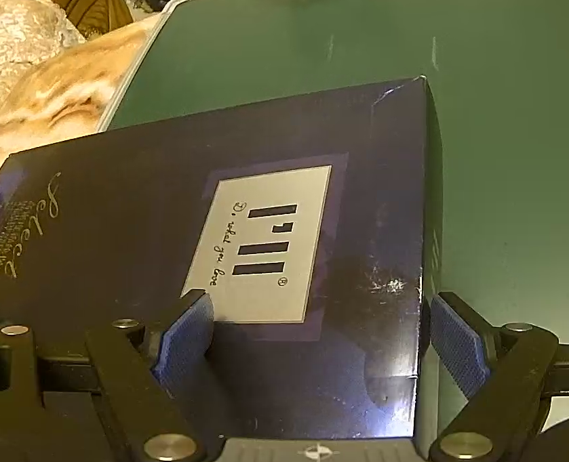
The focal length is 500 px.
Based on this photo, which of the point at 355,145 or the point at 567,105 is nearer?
the point at 355,145

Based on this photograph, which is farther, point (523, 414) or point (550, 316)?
point (550, 316)

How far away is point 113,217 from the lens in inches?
7.63

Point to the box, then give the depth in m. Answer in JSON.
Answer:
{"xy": [215, 202], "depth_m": 0.177}

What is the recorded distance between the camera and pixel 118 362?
83mm

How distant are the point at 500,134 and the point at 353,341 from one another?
282 millimetres

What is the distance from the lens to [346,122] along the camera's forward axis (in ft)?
0.580

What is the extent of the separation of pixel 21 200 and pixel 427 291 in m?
0.196

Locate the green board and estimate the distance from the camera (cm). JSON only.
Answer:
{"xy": [513, 93], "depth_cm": 36.8}

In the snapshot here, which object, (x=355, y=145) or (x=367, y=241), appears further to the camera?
(x=355, y=145)

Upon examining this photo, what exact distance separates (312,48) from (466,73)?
0.176m

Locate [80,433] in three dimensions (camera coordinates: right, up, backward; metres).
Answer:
(-0.027, -0.027, -0.060)

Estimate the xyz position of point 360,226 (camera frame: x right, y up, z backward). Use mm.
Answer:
(22, 1, -149)

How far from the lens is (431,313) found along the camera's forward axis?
13.3 centimetres

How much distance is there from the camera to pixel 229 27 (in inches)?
23.77

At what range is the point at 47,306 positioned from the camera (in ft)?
0.588

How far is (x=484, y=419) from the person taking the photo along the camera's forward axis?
0.064m

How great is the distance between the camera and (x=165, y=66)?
60.3 centimetres

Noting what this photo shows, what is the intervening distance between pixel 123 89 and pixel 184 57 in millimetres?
88
